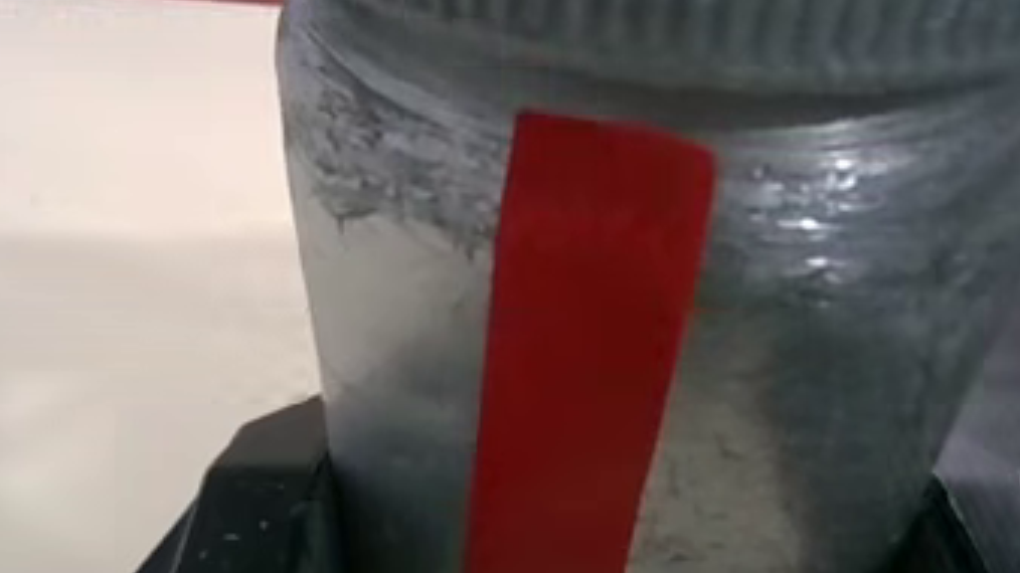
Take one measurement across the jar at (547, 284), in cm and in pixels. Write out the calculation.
Actual size ≈ 4.0 cm
Endpoints: (290, 186), (940, 436)
Size in pixels = √((940 − 290)² + (436 − 186)²) = 696 px
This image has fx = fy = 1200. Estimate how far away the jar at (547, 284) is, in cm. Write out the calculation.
Distance from the camera = focal length × actual size / size in pixels = 1200 × 4.0 / 696 = 6.9 cm
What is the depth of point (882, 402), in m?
0.064
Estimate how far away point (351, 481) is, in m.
0.075
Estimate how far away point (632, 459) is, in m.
0.062
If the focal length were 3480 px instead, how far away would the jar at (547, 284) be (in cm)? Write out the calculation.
Distance from the camera = focal length × actual size / size in pixels = 3480 × 4.0 / 696 = 20.0 cm
